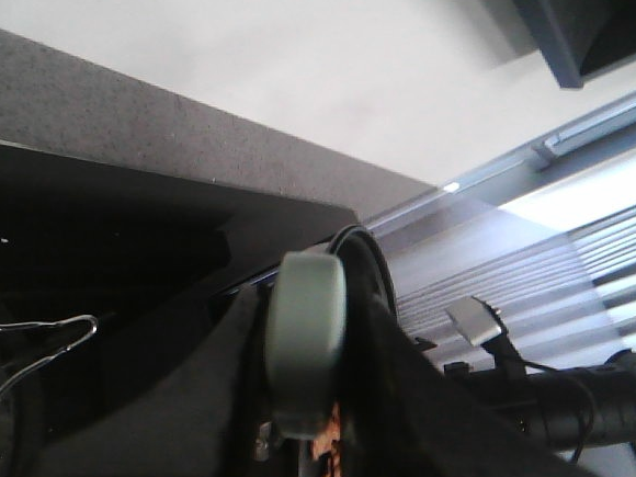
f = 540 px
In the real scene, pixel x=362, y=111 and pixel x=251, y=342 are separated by 63.2 centimetres, point to point.
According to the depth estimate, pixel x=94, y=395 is 33.3 centimetres from the camera.
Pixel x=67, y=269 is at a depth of 35.4 centimetres.
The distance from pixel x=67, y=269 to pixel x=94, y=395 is 8.3 centimetres.
